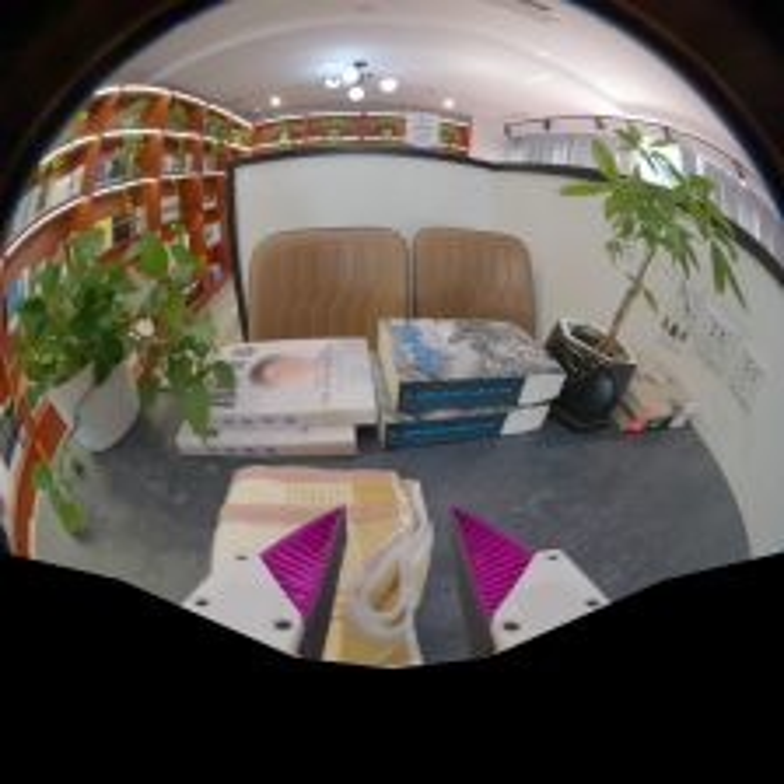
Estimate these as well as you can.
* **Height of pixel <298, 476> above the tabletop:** 1.6 inches
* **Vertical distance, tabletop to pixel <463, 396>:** 2.4 inches
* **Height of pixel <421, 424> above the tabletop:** 1.3 inches
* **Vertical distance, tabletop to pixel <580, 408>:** 1.5 inches
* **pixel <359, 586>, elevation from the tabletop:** 1.0 inches
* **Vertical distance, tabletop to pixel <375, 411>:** 1.7 inches
